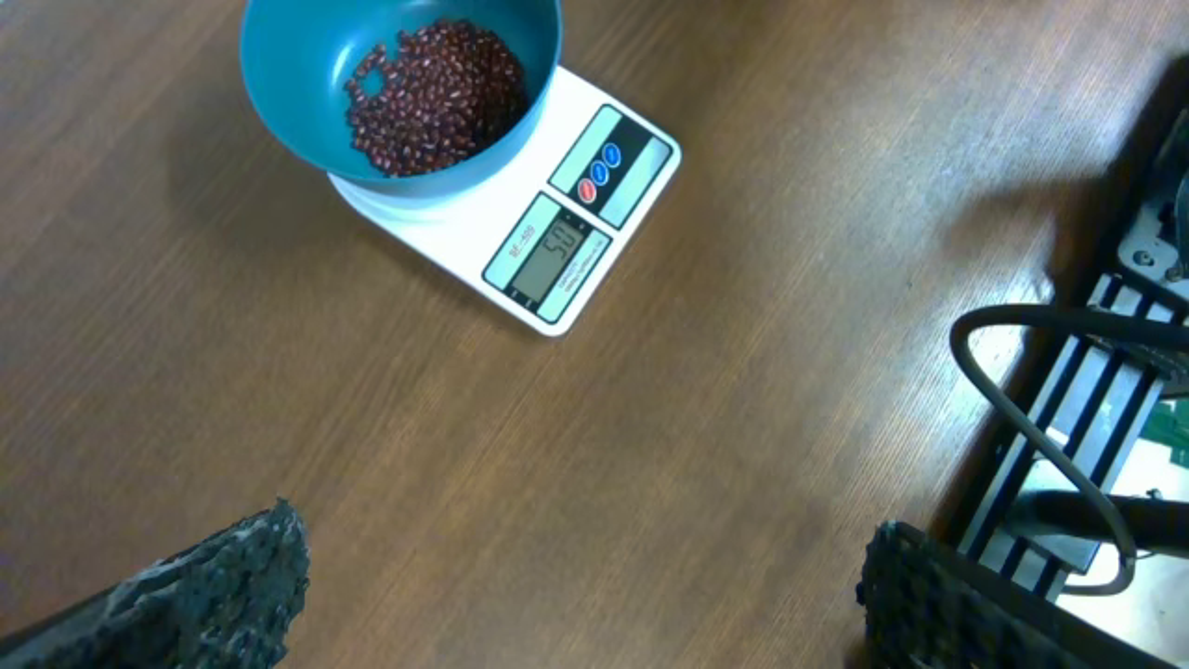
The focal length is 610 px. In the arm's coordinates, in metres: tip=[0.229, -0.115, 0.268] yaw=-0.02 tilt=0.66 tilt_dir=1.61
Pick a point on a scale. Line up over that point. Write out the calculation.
Scale: at (526, 235)
Spot straight below the gripper: (610, 483)
Error right in the picture ~ -0.053 m
Error up in the picture ~ 0.151 m
Picture right, in the arm's axes = (cos(yaw), sin(yaw)) = (cos(-0.02), sin(-0.02)) = (1.000, -0.020)
Picture up, in the arm's axes = (-sin(yaw), cos(yaw)) = (0.020, 1.000)
Move = error right * picture right + error up * picture up = -0.053 * (1.000, -0.020) + 0.151 * (0.020, 1.000) = (-0.050, 0.152) m
New position = tip + move = (0.229, -0.115) + (-0.050, 0.152) = (0.179, 0.037) m
Length of the move = sqrt((-0.050)**2 + 0.152**2) = 0.160 m
Lined up already (within 0.02 m)? 0.160 >= 0.02, so no
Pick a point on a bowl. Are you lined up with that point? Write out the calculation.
Bowl: at (307, 38)
Spot straight below the gripper: (610, 483)
Error right in the picture ~ -0.178 m
Error up in the picture ~ 0.252 m
Picture right, in the arm's axes = (cos(yaw), sin(yaw)) = (cos(-0.02), sin(-0.02)) = (1.000, -0.020)
Picture up, in the arm's axes = (-sin(yaw), cos(yaw)) = (0.020, 1.000)
Move = error right * picture right + error up * picture up = -0.178 * (1.000, -0.020) + 0.252 * (0.020, 1.000) = (-0.173, 0.256) m
New position = tip + move = (0.229, -0.115) + (-0.173, 0.256) = (0.056, 0.141) m
Length of the move = sqrt((-0.173)**2 + 0.256**2) = 0.309 m
Lined up (within 0.02 m)? 0.309 >= 0.02, so no
